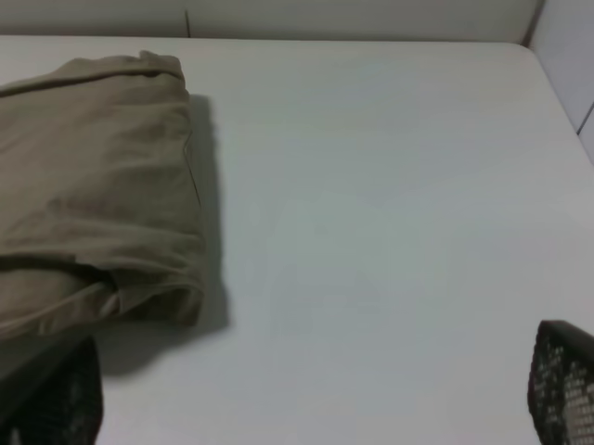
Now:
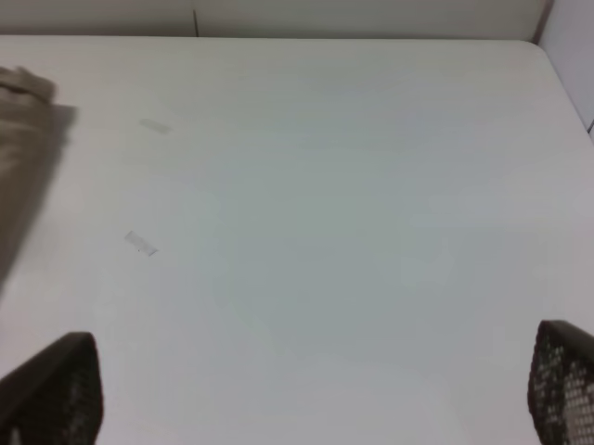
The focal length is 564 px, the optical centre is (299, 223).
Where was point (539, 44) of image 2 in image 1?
[529, 47]
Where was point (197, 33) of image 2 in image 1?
[189, 34]
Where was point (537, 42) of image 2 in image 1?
[527, 44]
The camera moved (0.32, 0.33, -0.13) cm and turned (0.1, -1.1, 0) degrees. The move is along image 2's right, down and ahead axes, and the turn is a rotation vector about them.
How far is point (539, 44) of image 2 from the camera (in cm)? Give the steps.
Match in image 1: (529, 47)
Lens distortion: small
Corrected for the turn = (529, 47) rotated by (-0.1, 1.1, 0) degrees = (542, 47)
Parallax in x = 542 - 539 = 3 px, too small to triangulate
Depth ≈ 61.7 cm
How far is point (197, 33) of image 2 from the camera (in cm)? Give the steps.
Match in image 1: (189, 34)
Lens distortion: small
Corrected for the turn = (189, 34) rotated by (-0.1, 1.1, 0) degrees = (200, 36)
Parallax in x = 200 - 197 = 3 px, too small to triangulate
Depth ≈ 60.0 cm
